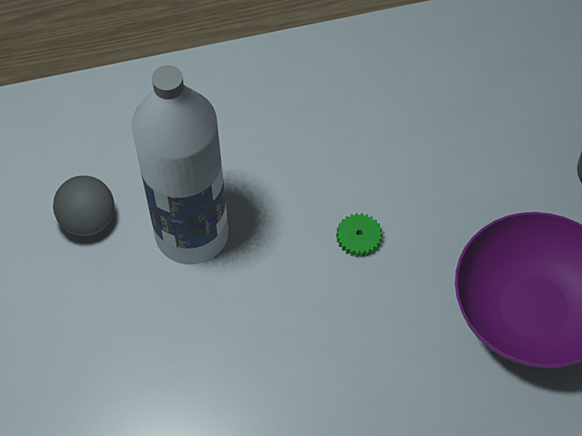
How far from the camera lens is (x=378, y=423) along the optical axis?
134.8 centimetres

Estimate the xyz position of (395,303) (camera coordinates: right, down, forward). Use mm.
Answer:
(120, 99, 1419)

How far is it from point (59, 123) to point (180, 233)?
0.27 m

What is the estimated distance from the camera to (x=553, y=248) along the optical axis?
1431 millimetres

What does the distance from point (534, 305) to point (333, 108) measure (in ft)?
1.17

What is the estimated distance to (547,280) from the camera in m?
1.43

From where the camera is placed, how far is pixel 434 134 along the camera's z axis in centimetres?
153.4

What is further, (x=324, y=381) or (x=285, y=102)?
(x=285, y=102)

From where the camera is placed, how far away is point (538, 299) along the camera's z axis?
1.42m

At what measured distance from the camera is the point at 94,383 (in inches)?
54.04

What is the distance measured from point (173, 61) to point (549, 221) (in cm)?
52.4

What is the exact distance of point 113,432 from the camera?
4.410ft

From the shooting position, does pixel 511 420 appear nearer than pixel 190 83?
Yes

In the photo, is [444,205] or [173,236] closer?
[173,236]

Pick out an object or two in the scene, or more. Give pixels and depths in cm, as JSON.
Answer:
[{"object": "bowl", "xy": [525, 288], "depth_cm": 142.3}, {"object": "bottle", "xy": [181, 168], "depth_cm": 126.1}]

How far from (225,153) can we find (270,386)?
1.027 ft

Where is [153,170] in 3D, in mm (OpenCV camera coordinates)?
(-142, -49, 1274)

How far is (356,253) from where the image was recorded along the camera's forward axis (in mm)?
1441
